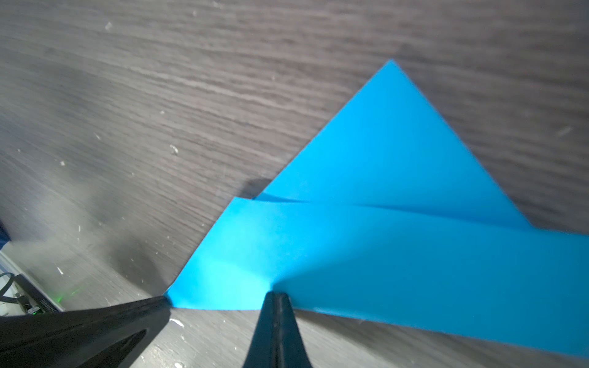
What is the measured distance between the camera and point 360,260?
7.0 cm

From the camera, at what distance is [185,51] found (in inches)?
2.93

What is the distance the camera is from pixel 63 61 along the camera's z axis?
10.7cm

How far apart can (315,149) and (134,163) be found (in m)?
0.10

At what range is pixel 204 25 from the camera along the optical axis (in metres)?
0.07

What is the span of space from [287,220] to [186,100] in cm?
6.0

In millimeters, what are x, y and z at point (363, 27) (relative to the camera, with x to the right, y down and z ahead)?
(20, -37, 51)

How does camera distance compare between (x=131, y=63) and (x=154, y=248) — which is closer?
(x=131, y=63)

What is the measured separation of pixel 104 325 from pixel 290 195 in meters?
0.13

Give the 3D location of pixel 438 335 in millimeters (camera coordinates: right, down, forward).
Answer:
(52, 47, 69)

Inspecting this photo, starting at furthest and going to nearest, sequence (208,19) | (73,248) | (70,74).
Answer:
(73,248)
(70,74)
(208,19)

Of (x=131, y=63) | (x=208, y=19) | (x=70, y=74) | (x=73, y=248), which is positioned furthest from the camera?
(x=73, y=248)

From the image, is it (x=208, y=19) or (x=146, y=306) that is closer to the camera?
(x=208, y=19)

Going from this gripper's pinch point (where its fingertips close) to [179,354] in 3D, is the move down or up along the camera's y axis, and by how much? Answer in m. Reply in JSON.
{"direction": "down", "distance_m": 0.079}

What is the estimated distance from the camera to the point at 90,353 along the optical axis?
0.342 ft

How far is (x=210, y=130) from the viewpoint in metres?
0.08

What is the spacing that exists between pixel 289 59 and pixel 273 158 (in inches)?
1.16

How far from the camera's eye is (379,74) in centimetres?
5.1

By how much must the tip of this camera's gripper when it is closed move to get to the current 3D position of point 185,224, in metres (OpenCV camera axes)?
(-0.050, -0.031, 0.014)

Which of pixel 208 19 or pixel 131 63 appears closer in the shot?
pixel 208 19

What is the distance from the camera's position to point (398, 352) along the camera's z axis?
7.8 cm

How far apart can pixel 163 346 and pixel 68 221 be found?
5.15 inches

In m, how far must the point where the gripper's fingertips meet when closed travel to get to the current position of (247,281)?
0.02

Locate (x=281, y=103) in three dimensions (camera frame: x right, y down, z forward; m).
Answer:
(-0.001, -0.025, 0.066)

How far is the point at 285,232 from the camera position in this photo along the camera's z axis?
0.262 ft

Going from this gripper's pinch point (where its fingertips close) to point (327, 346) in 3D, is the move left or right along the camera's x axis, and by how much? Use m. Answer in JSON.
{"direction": "right", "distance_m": 0.021}
